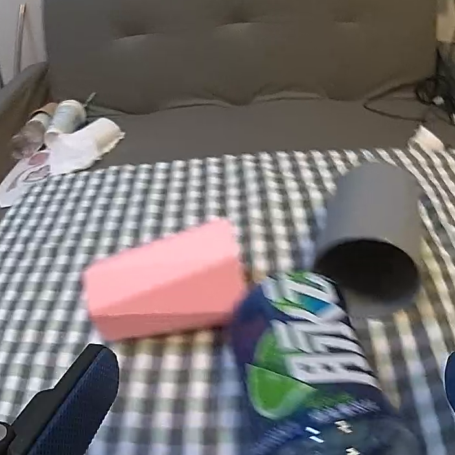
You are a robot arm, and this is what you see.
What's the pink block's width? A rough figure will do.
2 inches
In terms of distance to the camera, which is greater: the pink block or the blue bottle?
the pink block
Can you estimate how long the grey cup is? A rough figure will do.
4 inches
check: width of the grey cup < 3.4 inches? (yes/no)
yes
